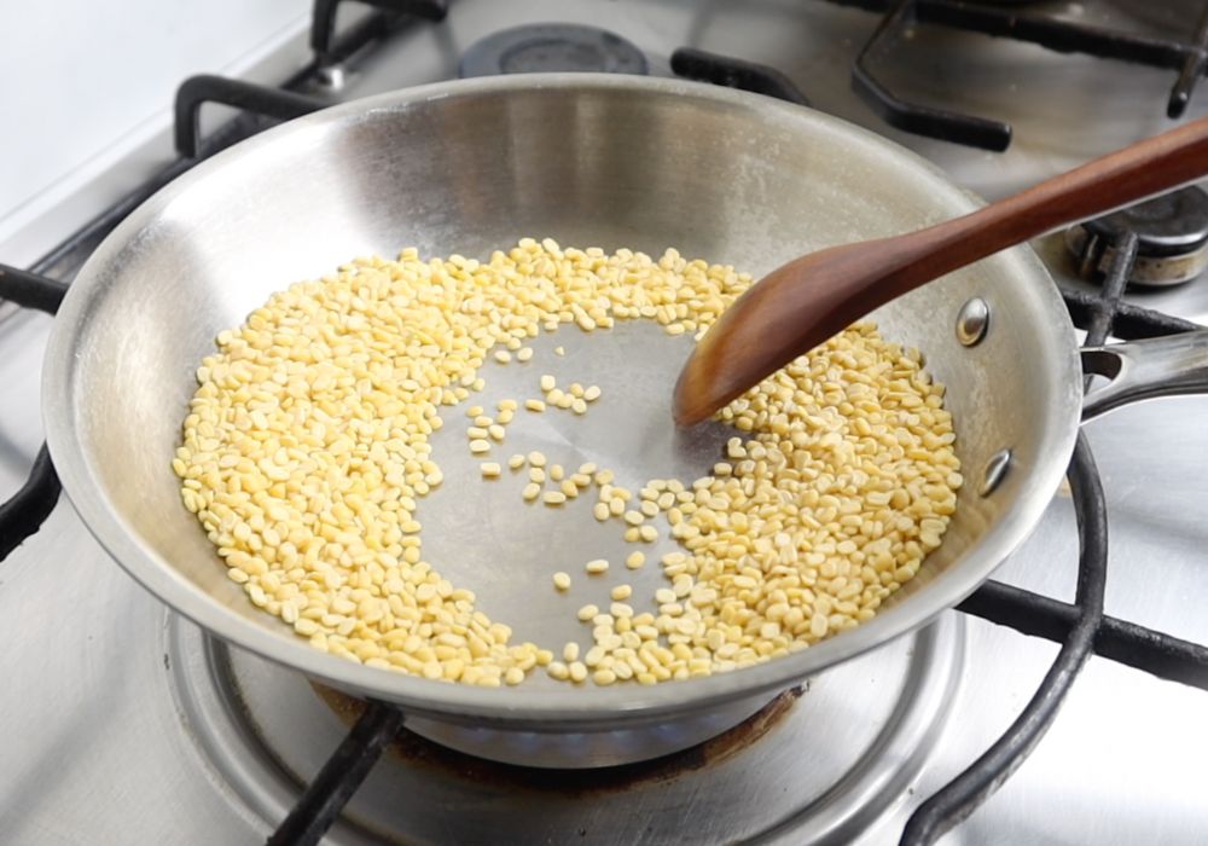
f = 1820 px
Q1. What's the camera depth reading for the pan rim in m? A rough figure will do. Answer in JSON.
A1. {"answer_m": 0.37}

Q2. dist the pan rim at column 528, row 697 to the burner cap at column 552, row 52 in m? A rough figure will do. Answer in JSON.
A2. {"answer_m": 0.30}

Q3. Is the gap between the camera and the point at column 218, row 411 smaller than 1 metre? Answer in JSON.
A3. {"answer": true}

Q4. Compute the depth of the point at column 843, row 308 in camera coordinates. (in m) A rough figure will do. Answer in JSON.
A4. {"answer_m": 0.47}

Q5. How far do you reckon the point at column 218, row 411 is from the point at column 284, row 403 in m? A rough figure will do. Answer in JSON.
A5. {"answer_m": 0.02}

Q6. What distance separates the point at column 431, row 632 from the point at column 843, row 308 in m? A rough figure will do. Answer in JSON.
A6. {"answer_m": 0.13}

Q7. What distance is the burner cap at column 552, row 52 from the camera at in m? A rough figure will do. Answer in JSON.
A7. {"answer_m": 0.61}

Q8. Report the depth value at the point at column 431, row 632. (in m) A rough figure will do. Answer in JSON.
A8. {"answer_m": 0.45}

